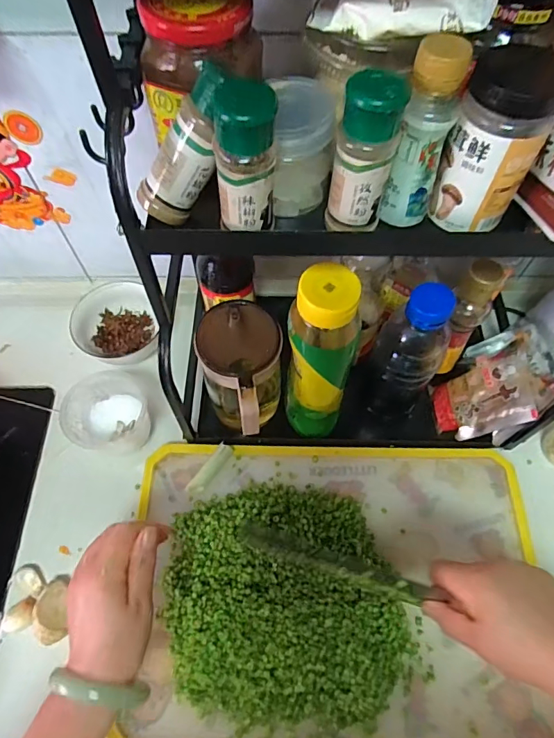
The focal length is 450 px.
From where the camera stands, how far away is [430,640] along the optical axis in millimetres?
454

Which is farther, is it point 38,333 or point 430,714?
point 38,333

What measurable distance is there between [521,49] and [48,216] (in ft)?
1.595

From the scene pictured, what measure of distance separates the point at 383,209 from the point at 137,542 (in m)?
0.319

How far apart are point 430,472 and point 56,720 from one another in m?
0.419

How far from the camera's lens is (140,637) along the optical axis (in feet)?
1.140

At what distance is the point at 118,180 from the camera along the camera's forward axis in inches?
10.72

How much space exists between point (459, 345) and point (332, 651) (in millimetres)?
346

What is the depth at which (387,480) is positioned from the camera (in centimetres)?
53.3

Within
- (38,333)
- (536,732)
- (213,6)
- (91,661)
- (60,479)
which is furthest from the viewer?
(38,333)

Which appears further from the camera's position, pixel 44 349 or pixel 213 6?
pixel 44 349

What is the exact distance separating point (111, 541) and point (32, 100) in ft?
1.300

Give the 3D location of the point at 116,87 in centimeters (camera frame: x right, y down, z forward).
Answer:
(-9.2, -16.3, 26.1)

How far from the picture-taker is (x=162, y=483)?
52.5cm

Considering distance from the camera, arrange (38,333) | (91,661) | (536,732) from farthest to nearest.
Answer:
1. (38,333)
2. (536,732)
3. (91,661)

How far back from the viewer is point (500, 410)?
0.519m

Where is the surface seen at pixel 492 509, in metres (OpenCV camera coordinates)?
(0.245, 0.160, 0.514)

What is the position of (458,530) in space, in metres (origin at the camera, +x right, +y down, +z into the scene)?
(0.203, 0.181, 0.505)

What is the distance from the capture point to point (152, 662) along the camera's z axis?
0.448m

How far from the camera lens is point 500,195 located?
0.297 m

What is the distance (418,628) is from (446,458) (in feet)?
0.611

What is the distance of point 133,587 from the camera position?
0.352 metres

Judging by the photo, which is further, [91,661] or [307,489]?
[307,489]
